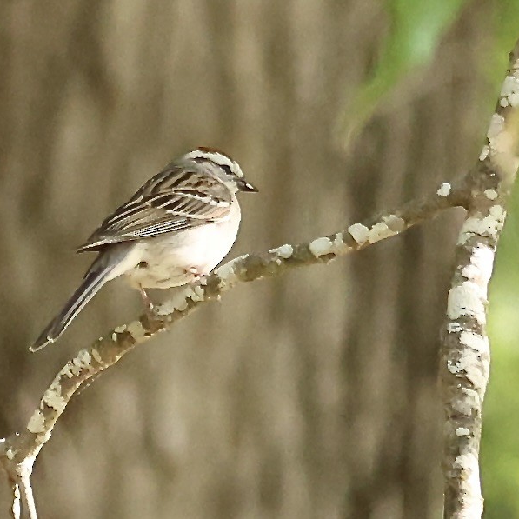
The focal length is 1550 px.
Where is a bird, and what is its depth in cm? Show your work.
Pixel: (163, 232)
Opposite edges: (29, 347), (240, 168)
Size in the image = sqrt((240 - 29)^2 + (347 - 168)^2) = 277 px
Real size: about 13.0 cm
Distance = focal length * real size / size in the image = 1550 * 13.0 / 277 = 72.7 cm
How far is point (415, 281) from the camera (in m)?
0.767
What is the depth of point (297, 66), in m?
0.746
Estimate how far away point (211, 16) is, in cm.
73.6
